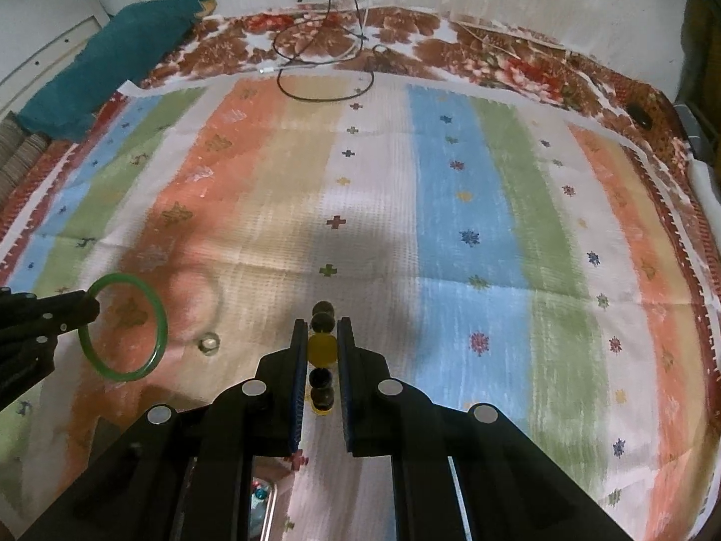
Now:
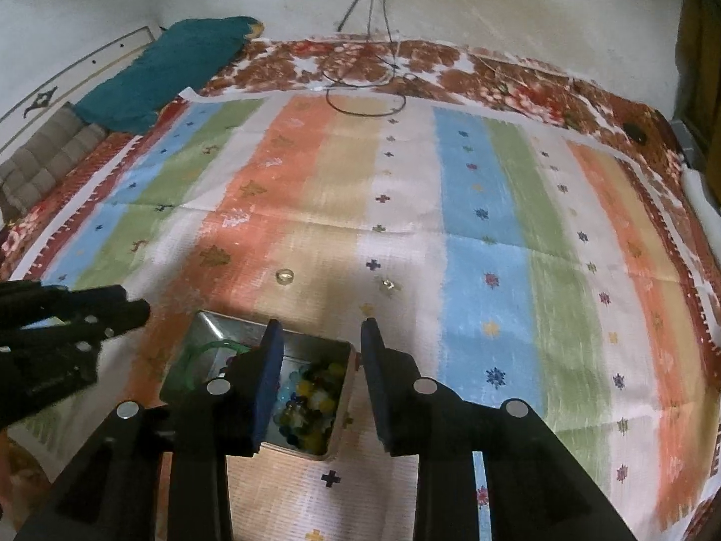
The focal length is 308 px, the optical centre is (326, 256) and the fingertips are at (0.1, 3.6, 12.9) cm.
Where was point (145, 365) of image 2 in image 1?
[77, 446]
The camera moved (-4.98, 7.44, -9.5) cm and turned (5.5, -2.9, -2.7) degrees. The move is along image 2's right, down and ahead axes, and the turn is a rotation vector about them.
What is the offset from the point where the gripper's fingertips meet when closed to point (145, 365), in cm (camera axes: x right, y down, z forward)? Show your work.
In image 1: (77, 446)
Lens distortion: too large to triangulate
Depth by eye ≈ 26.8 cm
Right of the camera ≈ -19.0 cm
Down from the camera ≈ 11.4 cm
Offset = (right, down, depth) − fingertips = (-19.0, 11.4, 26.8) − (0.1, 3.6, 12.9) = (-19.1, 7.8, 13.9) cm
Between the fingers? no
